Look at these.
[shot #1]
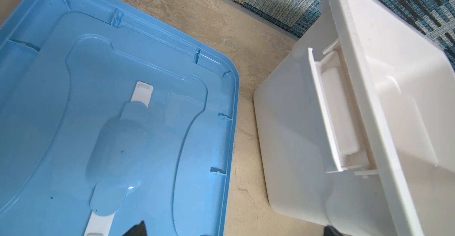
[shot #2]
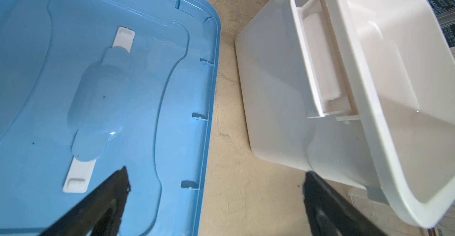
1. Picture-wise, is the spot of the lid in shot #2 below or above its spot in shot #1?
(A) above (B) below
(A)
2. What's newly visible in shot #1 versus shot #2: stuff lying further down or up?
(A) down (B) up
(B)
